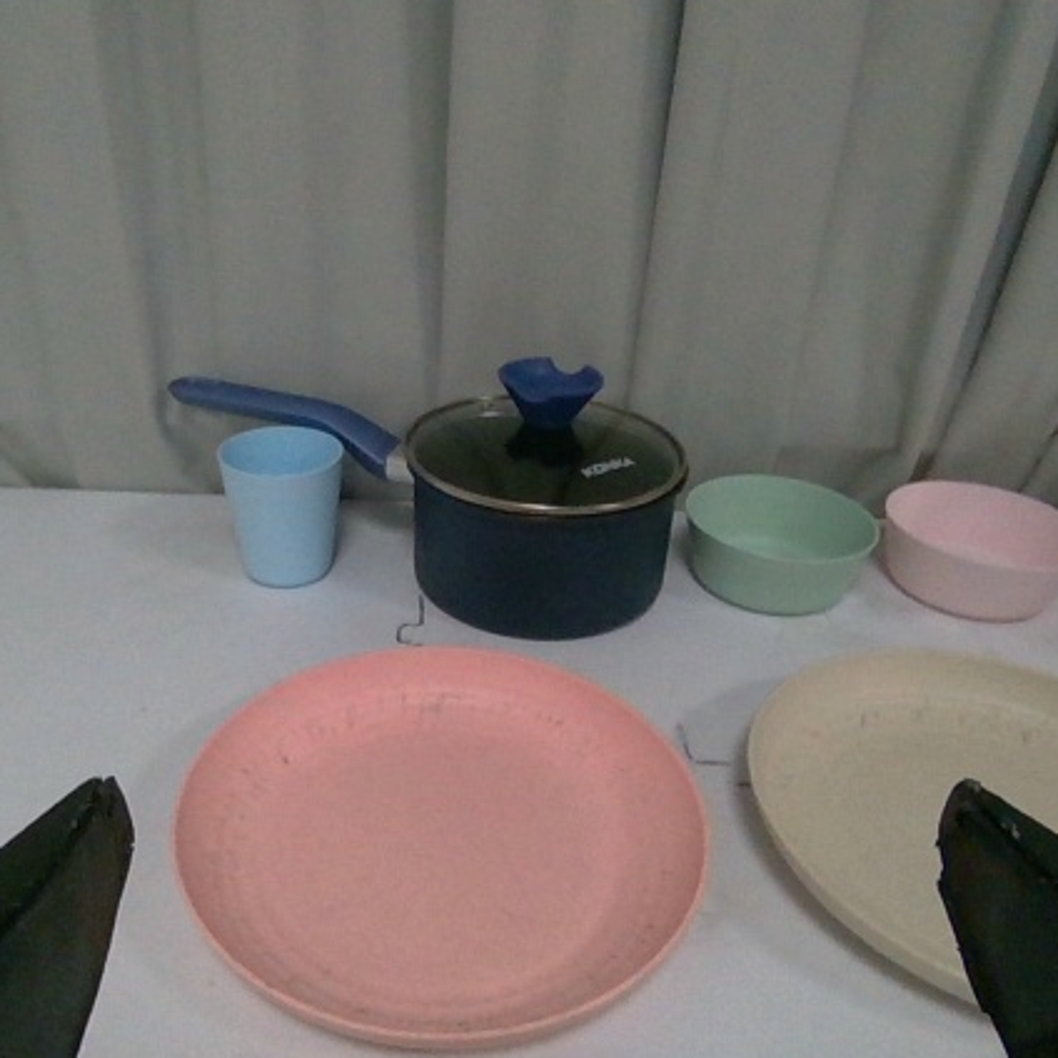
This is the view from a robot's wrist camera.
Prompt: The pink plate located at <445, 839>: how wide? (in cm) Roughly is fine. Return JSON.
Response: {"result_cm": 22}

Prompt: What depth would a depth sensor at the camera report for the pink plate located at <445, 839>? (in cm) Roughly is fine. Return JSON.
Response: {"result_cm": 44}

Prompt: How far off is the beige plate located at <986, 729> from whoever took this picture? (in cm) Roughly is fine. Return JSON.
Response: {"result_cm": 51}

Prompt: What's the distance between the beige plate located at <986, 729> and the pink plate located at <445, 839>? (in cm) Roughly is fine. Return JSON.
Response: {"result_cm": 29}

